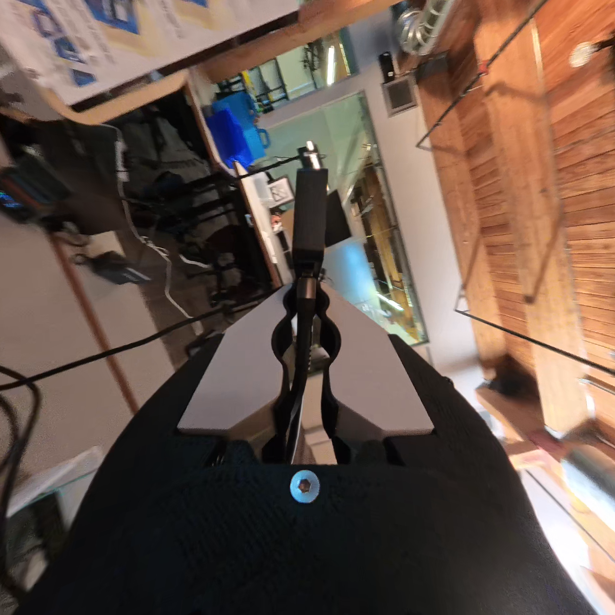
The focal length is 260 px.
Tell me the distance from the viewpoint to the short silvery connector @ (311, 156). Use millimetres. 1568 millimetres
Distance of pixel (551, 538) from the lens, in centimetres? 327.1 centimetres
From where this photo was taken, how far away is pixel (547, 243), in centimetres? 245.6 centimetres
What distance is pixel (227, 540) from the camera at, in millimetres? 43 millimetres
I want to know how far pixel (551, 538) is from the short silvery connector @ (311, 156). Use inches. 205.1 inches
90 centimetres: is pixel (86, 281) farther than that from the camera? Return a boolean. false
